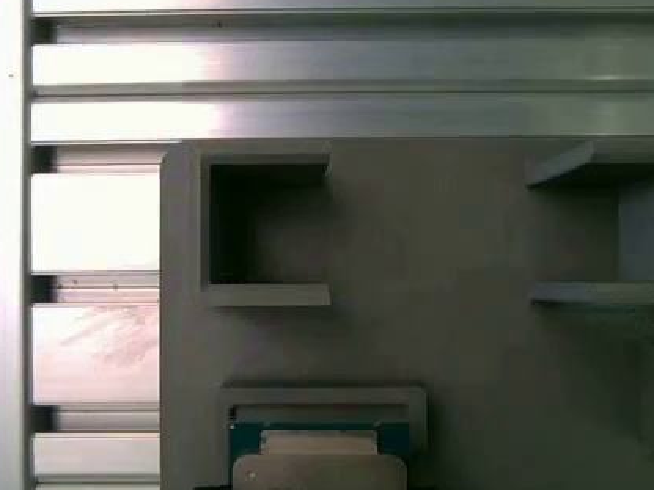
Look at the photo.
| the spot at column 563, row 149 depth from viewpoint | 7.5 in |
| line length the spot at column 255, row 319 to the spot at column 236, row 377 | 0.7 in |
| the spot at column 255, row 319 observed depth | 7.1 in |
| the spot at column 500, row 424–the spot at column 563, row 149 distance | 3.3 in |
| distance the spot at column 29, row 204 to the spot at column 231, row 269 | 2.7 in |
